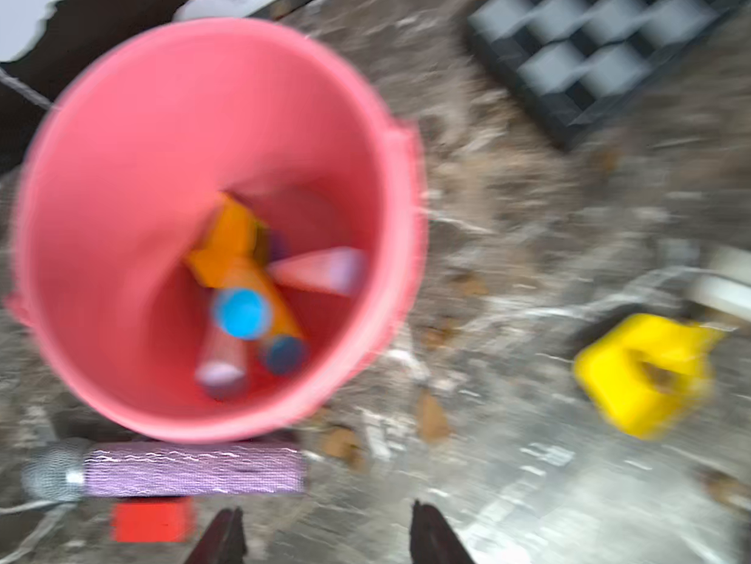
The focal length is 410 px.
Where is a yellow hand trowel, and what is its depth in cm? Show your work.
Pixel: (644, 372)
Edges: (599, 408), (711, 327)
Span in the image = √((711 − 599)² + (408 − 327)²) = 138 px
Real span ≈ 11.6 cm
Distance = focal length × real span ÷ span in the image = 410 × 11.6 ÷ 138 = 34.5 cm
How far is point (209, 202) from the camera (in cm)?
34.0
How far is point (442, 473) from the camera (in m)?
0.35
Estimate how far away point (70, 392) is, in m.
0.40
